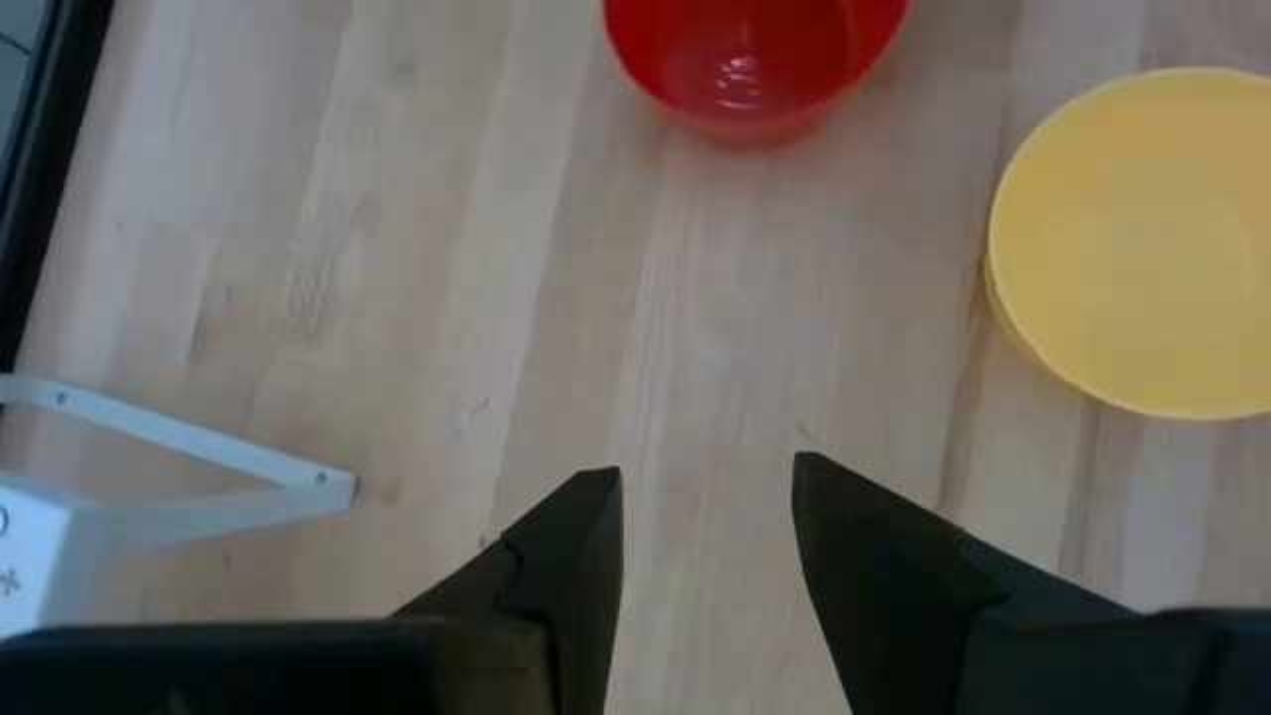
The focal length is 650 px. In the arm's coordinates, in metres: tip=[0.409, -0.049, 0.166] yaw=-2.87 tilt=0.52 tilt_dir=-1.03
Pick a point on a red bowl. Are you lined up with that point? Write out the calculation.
Red bowl: pixel (747, 66)
Going straight down, the gripper lands at: (729, 468)
Error right in the image ≈ 0.014 m
Error up in the image ≈ 0.183 m
Image right, in the arm's axes = (cos(yaw), sin(yaw)) = (cos(-2.87), sin(-2.87)) = (-0.963, -0.268)
Image up, in the arm's axes = (-sin(yaw), cos(yaw)) = (0.268, -0.963)
Move = error right · image right + error up · image up = 0.014 · (-0.963, -0.268) + 0.183 · (0.268, -0.963) = (0.036, -0.180) m
Goal = tip + move = (0.409, -0.049) + (0.036, -0.180) = (0.445, -0.229) m
Distance to move = √(0.036² + (-0.180)²) = 0.184 m
Lined up (within 0.02 m)? 0.184 ≥ 0.02, so no
